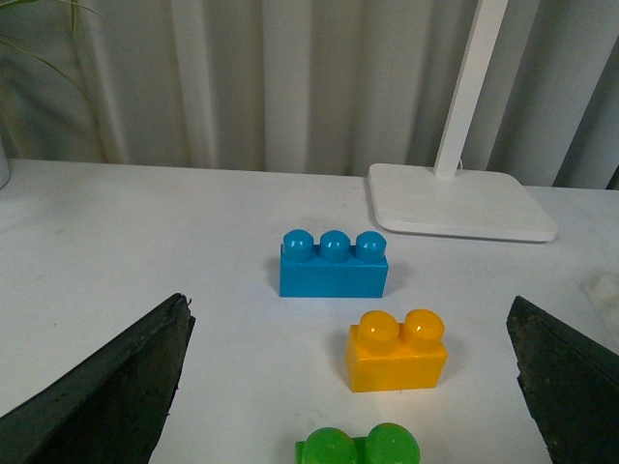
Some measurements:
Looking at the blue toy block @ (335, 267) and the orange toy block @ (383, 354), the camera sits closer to the orange toy block.
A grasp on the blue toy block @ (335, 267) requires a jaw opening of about 6.3 centimetres.
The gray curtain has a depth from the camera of 60.1 centimetres.
